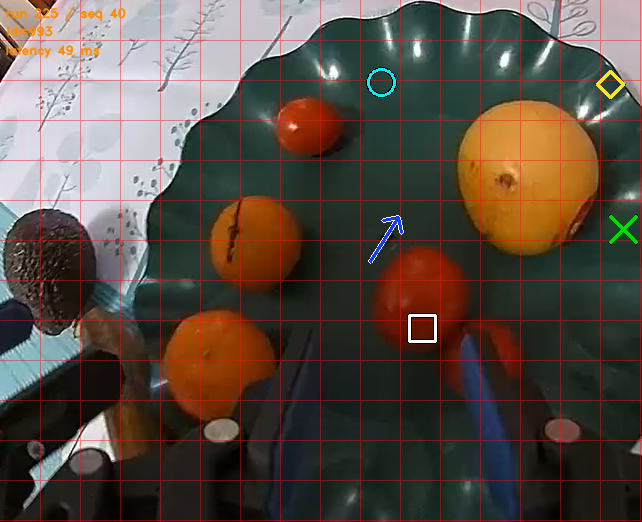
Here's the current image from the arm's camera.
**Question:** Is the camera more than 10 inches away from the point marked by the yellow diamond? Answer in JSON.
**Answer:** {"value": false}

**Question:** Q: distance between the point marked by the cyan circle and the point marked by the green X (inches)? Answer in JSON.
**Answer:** {"value_in": 5.3}

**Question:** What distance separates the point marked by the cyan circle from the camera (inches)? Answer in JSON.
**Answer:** {"value_in": 8.5}

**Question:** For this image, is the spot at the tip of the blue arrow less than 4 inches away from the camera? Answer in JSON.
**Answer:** {"value": false}

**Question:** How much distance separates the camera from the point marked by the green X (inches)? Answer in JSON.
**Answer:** {"value_in": 5.8}

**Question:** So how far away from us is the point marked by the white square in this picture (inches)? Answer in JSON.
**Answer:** {"value_in": 6.1}

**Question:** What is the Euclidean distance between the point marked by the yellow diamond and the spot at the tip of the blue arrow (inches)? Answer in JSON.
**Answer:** {"value_in": 4.3}

